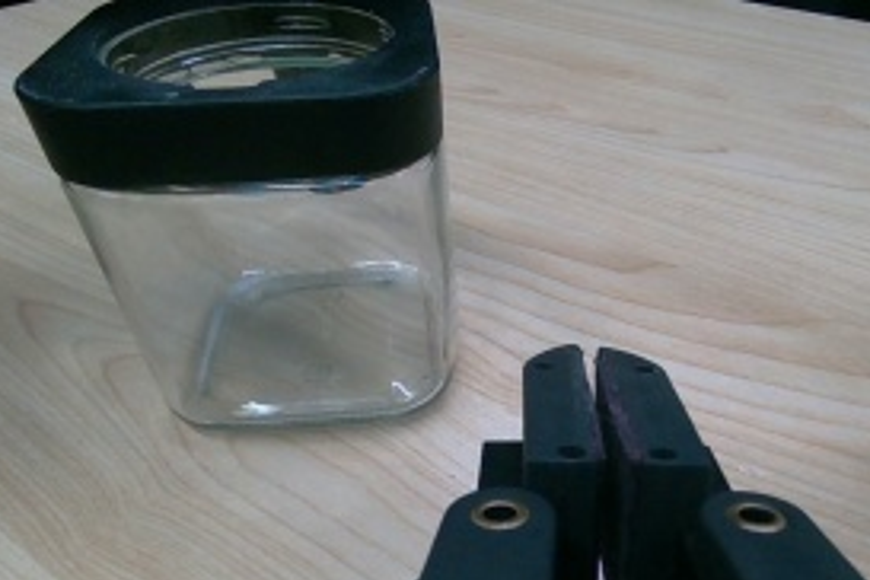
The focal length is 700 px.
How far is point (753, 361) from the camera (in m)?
0.192
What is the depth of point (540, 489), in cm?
7.8
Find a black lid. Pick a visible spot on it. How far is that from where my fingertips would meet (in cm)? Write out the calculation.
Where the fingertips would meet: at (585, 422), depth ≈ 11.2 cm
Black lid: at (342, 119), depth ≈ 12.7 cm
Ahead = object depth − fingertip depth = 12.7 − 11.2 = 1.5 cm
Right of the fingertips ≈ -4.4 cm
Down from the fingertips ≈ -5.5 cm
Distance = √(ahead² + right² + down²) = √(1.5² + (-4.4)² + (-5.5)²) = 7.2 cm
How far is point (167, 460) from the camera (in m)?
0.163
